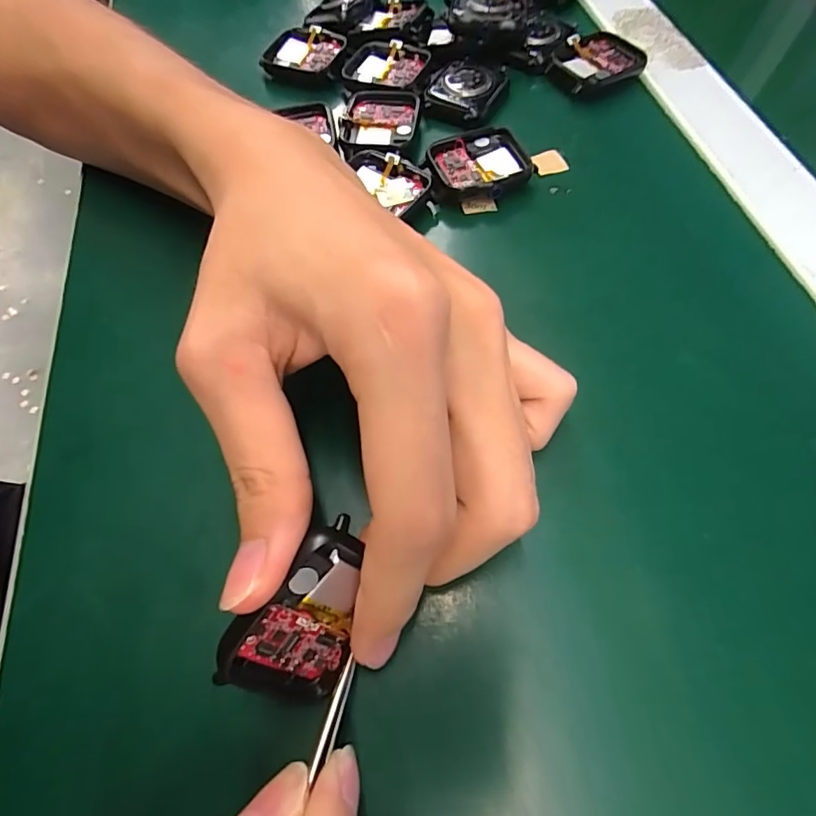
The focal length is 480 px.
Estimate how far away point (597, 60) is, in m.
0.247
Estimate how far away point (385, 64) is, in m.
0.250
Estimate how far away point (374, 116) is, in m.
0.234
